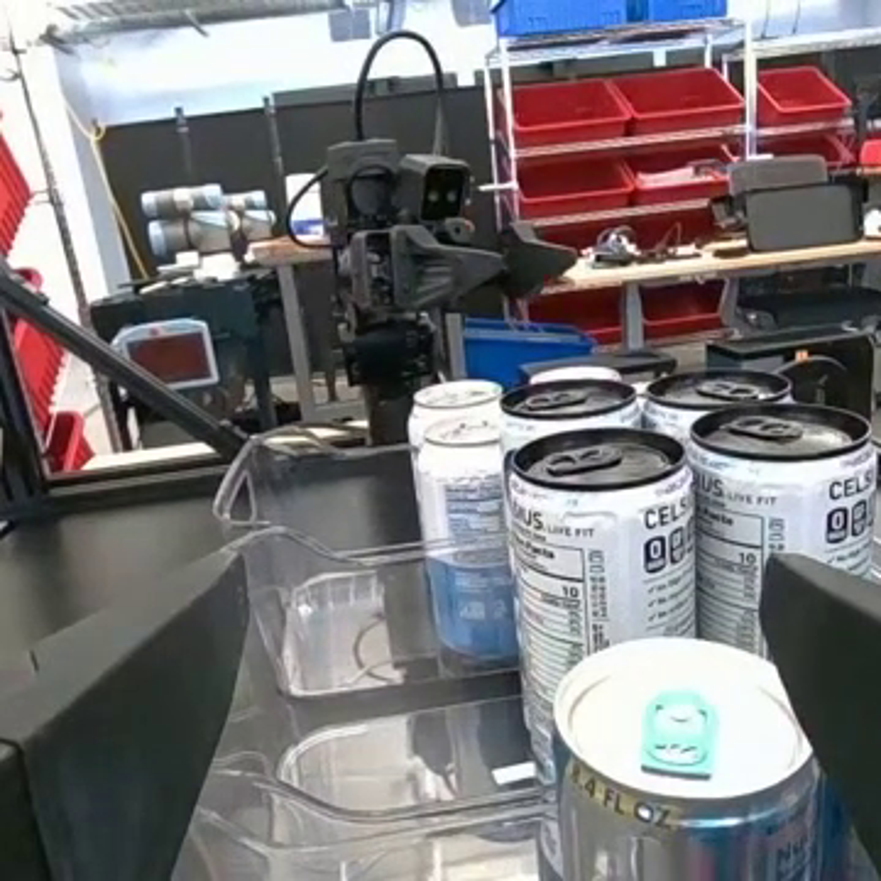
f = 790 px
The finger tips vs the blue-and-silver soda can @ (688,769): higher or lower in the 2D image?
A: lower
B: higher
B
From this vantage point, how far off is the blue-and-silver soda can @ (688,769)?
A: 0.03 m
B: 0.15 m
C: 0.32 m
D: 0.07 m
B
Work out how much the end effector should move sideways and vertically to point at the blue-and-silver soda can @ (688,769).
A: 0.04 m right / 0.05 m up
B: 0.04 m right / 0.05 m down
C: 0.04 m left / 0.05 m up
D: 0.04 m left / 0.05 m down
B
